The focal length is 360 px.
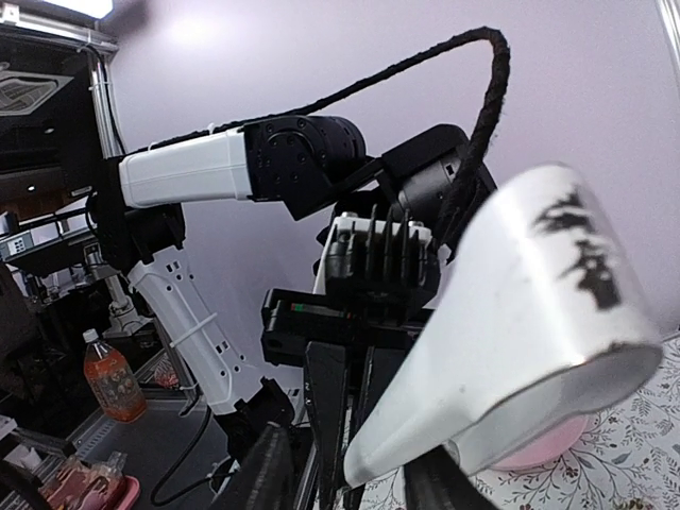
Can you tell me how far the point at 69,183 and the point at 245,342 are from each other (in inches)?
21.04

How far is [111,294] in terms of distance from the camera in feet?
3.611

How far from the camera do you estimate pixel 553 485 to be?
11.82 inches

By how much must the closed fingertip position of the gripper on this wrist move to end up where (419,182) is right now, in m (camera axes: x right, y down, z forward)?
(0.046, -0.095, 0.120)

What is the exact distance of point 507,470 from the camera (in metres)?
0.346

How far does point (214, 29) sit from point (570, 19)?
1.862 feet

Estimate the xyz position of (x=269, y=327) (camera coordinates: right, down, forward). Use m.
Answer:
(-0.034, 0.036, 0.168)

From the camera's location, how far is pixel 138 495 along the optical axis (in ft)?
1.312

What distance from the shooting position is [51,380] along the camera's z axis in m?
2.133

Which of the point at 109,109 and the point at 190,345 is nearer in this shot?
the point at 190,345

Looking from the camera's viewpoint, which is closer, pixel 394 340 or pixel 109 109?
pixel 394 340

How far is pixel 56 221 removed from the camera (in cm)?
315.4

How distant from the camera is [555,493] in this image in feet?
0.947

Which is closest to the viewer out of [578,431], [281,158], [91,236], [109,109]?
[281,158]

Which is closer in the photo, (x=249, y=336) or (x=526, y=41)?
(x=526, y=41)

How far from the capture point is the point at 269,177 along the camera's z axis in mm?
245

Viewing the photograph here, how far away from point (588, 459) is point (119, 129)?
890 millimetres

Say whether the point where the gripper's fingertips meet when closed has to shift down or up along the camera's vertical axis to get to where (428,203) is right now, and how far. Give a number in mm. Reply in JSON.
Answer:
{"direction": "up", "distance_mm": 82}

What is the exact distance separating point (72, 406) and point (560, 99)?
132.20 inches

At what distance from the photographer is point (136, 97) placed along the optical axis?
0.544 m

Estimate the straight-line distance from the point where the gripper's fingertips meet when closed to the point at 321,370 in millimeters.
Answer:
63

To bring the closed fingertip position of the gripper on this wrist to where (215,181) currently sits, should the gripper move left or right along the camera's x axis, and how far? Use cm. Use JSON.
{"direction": "left", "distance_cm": 10.1}

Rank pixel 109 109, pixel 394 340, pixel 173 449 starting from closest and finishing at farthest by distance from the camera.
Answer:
pixel 394 340, pixel 173 449, pixel 109 109

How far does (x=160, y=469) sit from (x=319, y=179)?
53.3 centimetres

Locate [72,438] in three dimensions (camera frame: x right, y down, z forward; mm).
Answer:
(-569, 393, 551)

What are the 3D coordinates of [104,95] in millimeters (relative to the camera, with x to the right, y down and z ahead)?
(-439, -293, 531)

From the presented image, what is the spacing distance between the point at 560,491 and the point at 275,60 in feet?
2.248
